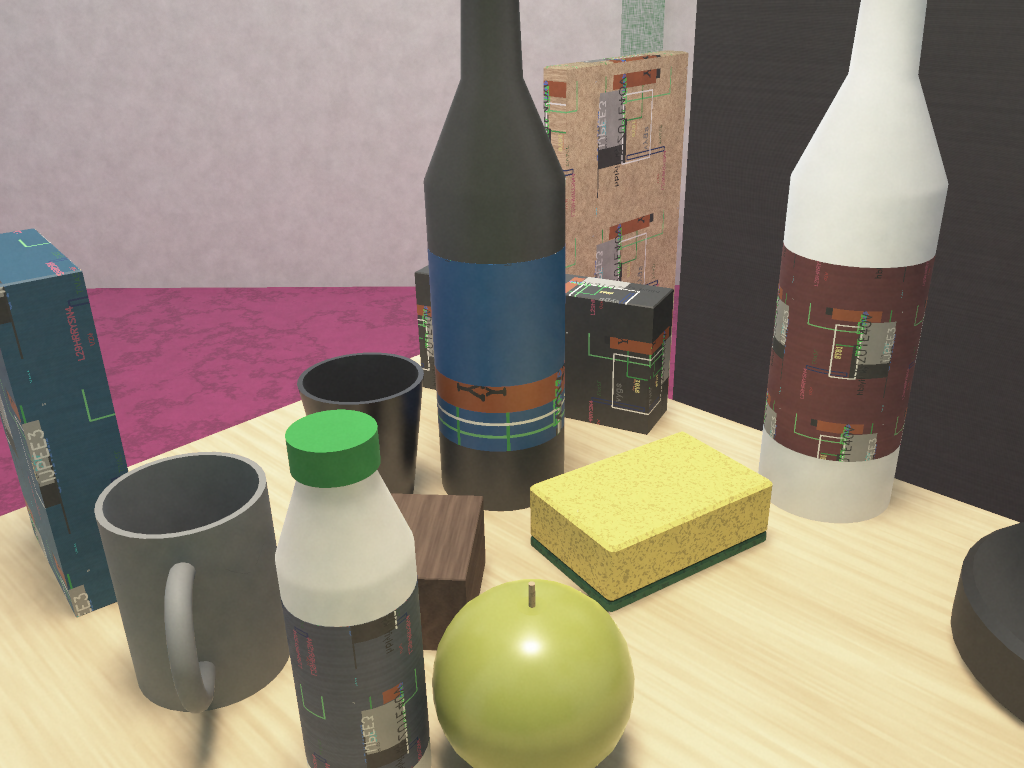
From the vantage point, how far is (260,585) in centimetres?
38.5

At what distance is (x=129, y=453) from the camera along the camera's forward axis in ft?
8.388

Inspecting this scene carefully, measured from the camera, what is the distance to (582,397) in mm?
619

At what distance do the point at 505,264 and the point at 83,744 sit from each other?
28.8 centimetres

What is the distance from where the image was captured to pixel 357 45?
3.440 m

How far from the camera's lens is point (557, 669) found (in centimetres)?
31.7

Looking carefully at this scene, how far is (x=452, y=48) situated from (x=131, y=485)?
330.9cm

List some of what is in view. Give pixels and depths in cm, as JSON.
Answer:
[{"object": "box", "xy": [57, 411], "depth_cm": 40.8}, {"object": "sponge", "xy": [648, 518], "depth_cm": 44.8}]

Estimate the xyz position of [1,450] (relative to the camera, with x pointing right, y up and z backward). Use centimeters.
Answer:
(-146.6, -19.1, -258.8)

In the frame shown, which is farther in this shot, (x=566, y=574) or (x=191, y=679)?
(x=566, y=574)

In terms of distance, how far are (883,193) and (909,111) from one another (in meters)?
0.041

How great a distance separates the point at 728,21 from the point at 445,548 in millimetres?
671

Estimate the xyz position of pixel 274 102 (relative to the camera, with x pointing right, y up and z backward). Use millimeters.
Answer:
(-934, 1106, -3542)

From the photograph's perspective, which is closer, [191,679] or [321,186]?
[191,679]

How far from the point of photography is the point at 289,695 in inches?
15.61

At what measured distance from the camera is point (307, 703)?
1.057ft

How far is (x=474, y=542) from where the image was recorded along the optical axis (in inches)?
17.01

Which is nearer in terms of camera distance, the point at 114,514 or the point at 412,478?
the point at 114,514
